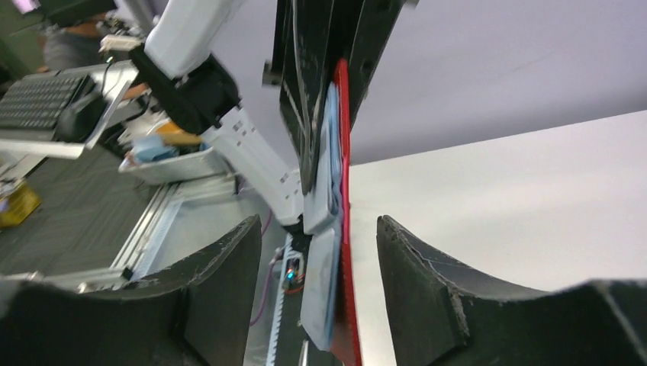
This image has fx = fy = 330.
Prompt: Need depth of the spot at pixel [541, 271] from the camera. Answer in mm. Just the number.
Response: 506

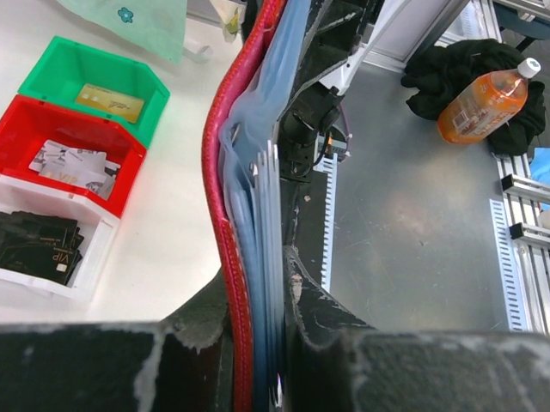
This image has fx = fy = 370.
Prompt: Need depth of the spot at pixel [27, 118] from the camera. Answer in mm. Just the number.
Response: 517

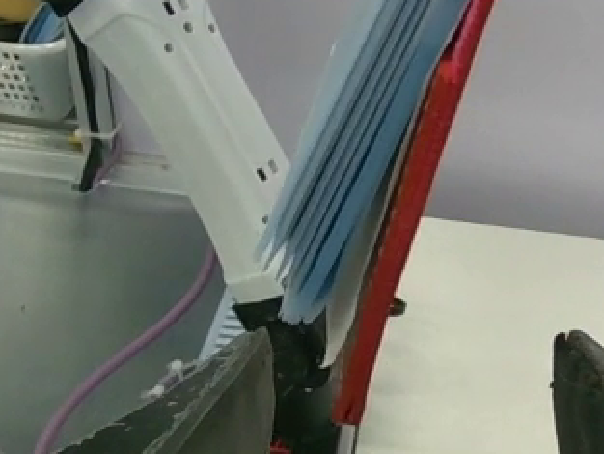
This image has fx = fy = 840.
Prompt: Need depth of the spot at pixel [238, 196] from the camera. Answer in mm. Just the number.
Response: 486

